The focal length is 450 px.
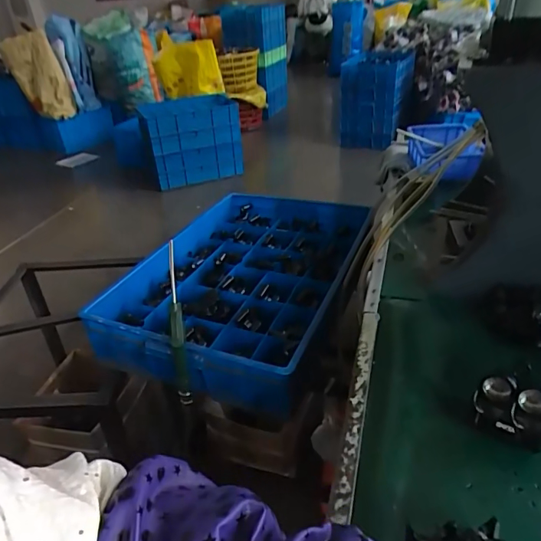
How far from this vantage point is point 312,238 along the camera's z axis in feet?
3.470

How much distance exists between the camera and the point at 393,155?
3.692 feet

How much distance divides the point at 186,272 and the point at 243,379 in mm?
387

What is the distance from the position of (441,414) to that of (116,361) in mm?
598

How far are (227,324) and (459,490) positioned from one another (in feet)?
1.648

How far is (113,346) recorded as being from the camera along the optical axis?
818 mm

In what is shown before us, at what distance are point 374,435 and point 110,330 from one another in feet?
1.721

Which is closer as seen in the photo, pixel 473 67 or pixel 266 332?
pixel 473 67

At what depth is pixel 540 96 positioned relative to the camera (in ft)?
1.676

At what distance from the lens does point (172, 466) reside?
0.987ft

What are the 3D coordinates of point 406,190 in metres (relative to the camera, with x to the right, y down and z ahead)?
(0.245, -0.144, 0.804)

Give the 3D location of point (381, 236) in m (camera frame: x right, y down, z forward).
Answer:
(0.180, -0.055, 0.724)

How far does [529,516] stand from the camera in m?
0.369

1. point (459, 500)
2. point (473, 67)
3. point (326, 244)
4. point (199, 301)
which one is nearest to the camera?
point (459, 500)

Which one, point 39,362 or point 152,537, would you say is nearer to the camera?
point 152,537

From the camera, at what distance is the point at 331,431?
0.892 m

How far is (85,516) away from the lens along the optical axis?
239 millimetres

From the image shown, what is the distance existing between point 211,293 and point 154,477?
64.7 cm

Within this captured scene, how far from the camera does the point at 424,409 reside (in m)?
0.474

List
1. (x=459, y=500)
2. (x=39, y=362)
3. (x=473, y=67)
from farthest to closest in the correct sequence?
(x=39, y=362) → (x=473, y=67) → (x=459, y=500)

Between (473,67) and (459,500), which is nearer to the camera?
(459,500)

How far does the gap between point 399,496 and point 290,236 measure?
76.5 centimetres

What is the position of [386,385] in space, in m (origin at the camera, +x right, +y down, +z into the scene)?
(0.130, 0.129, 0.500)
